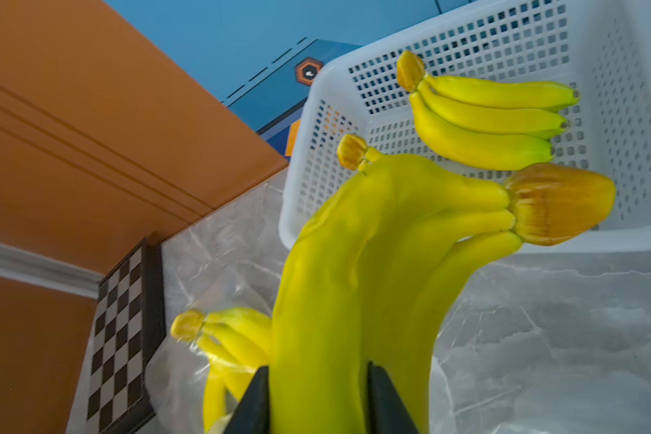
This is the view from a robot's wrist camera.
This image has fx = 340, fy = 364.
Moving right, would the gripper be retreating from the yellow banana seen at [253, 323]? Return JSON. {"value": true}
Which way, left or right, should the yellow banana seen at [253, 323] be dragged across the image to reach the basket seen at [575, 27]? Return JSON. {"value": "right"}
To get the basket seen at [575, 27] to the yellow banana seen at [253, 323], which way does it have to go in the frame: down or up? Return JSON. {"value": "down"}
